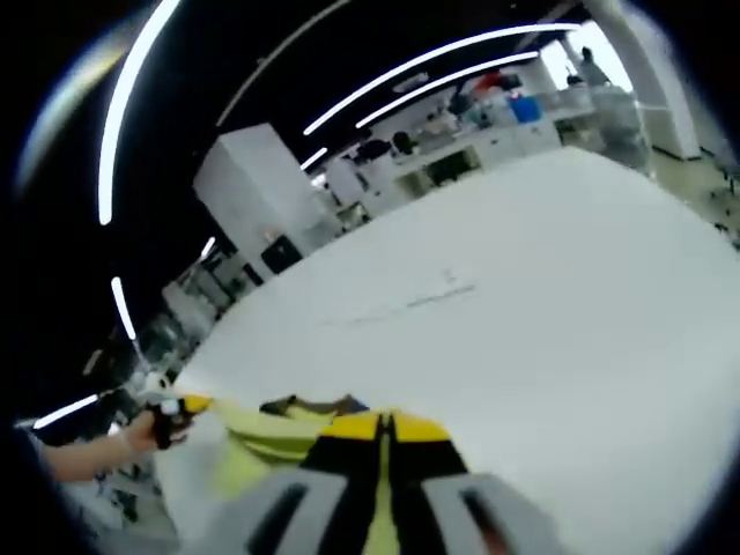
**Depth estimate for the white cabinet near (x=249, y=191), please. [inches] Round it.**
About 92 inches

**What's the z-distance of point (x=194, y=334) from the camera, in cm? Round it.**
About 449 centimetres

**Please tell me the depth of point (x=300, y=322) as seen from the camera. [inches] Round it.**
About 22 inches

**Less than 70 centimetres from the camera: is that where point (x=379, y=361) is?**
Yes

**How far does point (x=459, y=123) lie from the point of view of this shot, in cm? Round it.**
About 413 centimetres

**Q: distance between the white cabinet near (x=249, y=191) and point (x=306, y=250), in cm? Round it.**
About 104 centimetres

